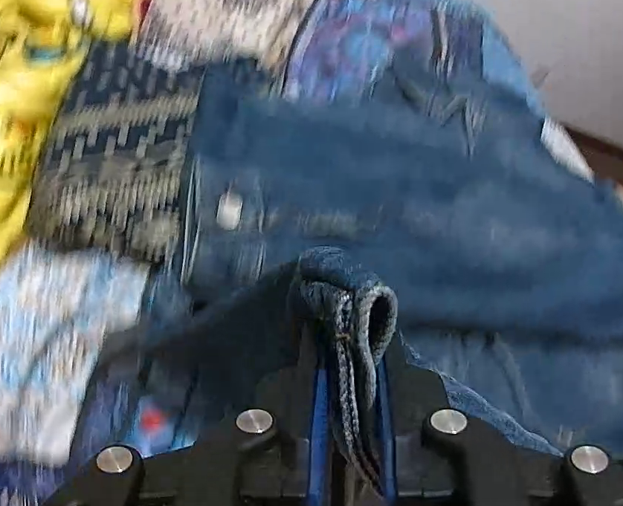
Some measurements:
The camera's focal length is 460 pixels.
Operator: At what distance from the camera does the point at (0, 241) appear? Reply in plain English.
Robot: Roughly 27.6 cm.
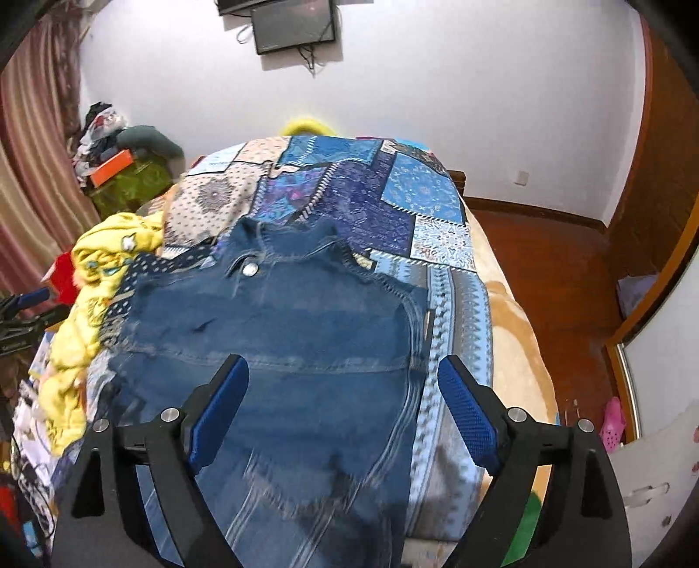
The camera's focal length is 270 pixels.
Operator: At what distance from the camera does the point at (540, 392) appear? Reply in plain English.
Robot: Roughly 24.7 cm.
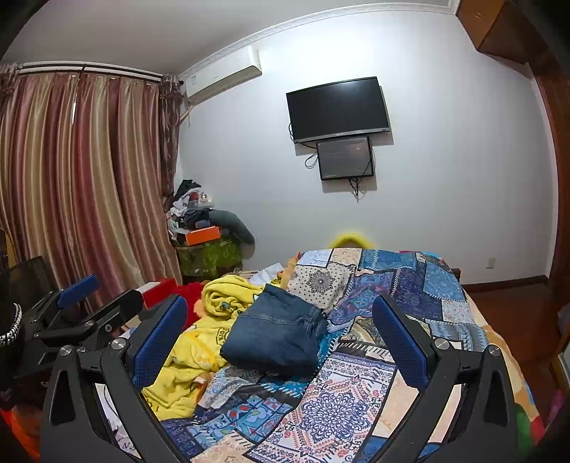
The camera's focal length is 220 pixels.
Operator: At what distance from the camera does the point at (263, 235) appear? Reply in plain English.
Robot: Roughly 194.9 cm.
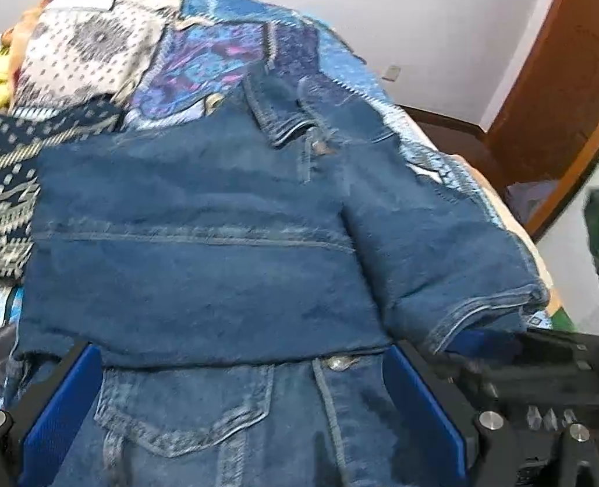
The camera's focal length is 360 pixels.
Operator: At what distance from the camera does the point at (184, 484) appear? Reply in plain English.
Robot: Roughly 14.3 cm.
